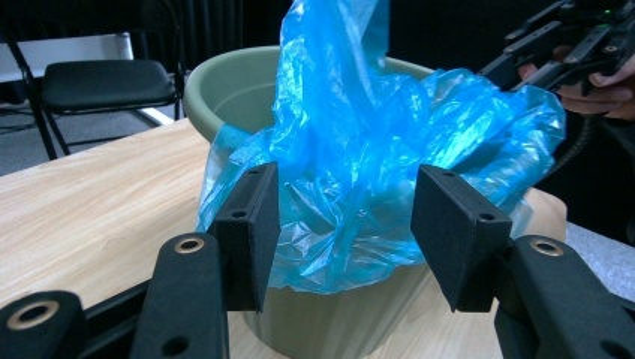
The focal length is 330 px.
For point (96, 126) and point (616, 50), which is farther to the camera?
point (96, 126)

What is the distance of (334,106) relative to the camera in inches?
6.01

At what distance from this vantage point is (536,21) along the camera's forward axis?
27.7cm

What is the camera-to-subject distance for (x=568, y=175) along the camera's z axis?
1.17 meters

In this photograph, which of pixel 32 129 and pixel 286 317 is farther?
pixel 32 129

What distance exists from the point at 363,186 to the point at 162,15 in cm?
105.5

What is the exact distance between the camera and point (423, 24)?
1.13m

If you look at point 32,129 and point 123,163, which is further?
point 32,129

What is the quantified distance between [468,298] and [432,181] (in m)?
0.03

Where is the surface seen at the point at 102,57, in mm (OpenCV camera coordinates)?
(-1079, -615, 1619)

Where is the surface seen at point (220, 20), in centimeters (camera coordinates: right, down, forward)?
(-68.1, -112.8, 228.2)

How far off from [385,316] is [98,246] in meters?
0.29

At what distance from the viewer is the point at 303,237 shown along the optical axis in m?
0.13

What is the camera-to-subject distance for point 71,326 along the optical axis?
0.05m

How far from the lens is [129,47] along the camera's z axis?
5.420ft

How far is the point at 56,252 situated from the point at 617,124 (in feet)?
1.83

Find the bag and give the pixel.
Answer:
[360, 135]

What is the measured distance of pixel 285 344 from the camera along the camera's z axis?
246 millimetres
